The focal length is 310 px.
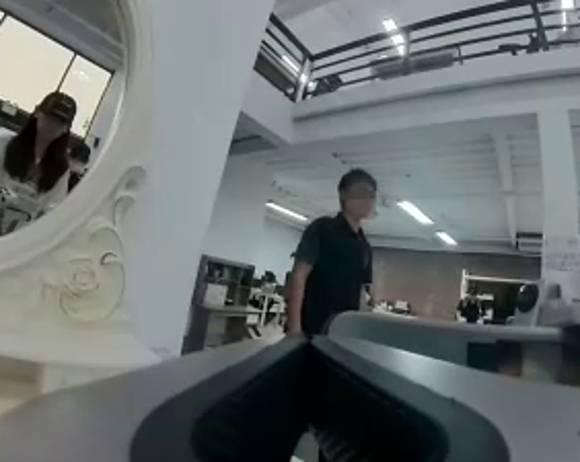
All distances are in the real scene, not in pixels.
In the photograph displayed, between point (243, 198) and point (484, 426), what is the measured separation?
4.256 metres

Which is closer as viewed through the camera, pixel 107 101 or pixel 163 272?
pixel 107 101

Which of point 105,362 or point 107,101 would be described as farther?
point 107,101

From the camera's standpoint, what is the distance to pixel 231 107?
2.559 feet

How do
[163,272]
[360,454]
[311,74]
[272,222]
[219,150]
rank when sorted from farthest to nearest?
[272,222] → [311,74] → [219,150] → [163,272] → [360,454]

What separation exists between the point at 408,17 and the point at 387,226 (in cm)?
334.8

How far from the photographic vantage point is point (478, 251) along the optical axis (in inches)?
196.69

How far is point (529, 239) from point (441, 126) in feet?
12.025

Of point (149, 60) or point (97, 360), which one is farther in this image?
point (149, 60)

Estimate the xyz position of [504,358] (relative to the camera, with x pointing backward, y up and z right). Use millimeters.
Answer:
(-106, -53, 84)

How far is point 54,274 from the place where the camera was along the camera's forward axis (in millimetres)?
469

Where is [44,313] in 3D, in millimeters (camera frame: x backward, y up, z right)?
(-459, -152, -420)

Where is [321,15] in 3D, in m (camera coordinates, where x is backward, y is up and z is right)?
(-4.236, 3.469, 0.491)

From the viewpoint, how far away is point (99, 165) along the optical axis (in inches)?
19.82

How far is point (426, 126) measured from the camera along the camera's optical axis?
2.412 meters

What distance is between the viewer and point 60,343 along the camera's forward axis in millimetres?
422

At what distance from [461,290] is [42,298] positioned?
580.7cm

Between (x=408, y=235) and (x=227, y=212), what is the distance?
301.6 cm

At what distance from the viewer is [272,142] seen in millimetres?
3333

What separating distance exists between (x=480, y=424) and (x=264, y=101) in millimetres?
3205

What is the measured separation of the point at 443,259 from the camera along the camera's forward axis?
5.179 m

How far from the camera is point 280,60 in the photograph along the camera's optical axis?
10.861ft

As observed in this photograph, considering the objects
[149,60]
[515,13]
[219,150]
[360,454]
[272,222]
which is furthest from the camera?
[272,222]
